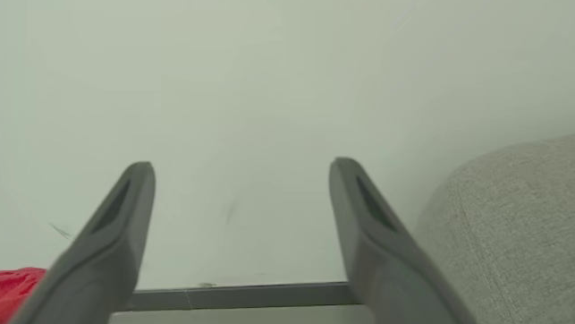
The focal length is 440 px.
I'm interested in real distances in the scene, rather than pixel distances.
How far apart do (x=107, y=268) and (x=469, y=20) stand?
0.44 metres

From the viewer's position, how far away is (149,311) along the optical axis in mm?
701

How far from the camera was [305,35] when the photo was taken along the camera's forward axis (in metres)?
0.45

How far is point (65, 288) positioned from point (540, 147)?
1.246 feet

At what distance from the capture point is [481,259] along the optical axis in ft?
1.00

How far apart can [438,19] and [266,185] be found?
0.26 meters

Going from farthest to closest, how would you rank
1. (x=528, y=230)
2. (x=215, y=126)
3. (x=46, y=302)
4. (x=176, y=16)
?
(x=215, y=126)
(x=176, y=16)
(x=528, y=230)
(x=46, y=302)

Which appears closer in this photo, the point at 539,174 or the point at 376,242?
the point at 376,242

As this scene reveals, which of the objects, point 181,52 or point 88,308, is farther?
point 181,52

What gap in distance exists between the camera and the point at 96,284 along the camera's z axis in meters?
0.08

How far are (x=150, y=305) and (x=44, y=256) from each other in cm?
18.6

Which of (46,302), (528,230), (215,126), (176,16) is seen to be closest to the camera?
(46,302)

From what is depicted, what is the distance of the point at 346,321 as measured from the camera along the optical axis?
0.66 meters

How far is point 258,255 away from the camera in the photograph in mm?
629

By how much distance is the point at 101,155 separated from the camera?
534 mm

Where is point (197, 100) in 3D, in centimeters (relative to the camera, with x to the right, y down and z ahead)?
(-10.1, -6.9, 48.9)

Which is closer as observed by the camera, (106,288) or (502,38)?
(106,288)

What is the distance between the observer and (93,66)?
1.529 feet

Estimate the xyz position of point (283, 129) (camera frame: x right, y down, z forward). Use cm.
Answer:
(-0.4, -3.8, 51.0)

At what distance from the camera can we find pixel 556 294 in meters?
0.26

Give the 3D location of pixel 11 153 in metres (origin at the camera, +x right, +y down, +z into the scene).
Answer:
(-0.361, -0.011, 0.535)

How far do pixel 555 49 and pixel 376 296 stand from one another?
45.6 cm

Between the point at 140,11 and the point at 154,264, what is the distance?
37.6 cm
